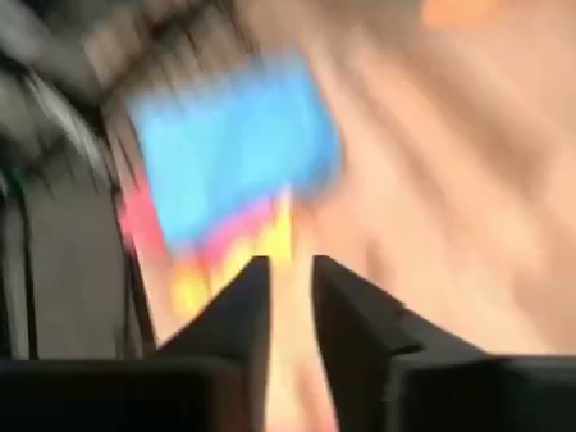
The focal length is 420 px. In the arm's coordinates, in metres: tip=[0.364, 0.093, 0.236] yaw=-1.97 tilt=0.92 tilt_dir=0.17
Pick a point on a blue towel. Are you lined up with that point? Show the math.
Blue towel: at (238, 136)
Going straight down, the gripper lands at: (470, 333)
Gap right in the picture ≈ -0.165 m
Gap up in the picture ≈ 0.186 m
Picture right, in the arm's axes = (cos(yaw), sin(yaw)) = (cos(-1.97), sin(-1.97)) = (-0.389, -0.921)
Picture up, in the arm's axes = (-sin(yaw), cos(yaw)) = (0.921, -0.389)
Move = gap right * picture right + gap up * picture up = -0.165 * (-0.389, -0.921) + 0.186 * (0.921, -0.389) = (0.235, 0.080) m
New position = tip + move = (0.364, 0.093) + (0.235, 0.080) = (0.599, 0.173) m
Distance to move = sqrt(0.235^2 + 0.080^2) = 0.248 m
Lined up (within 0.02 m)? 0.248 >= 0.02, so no
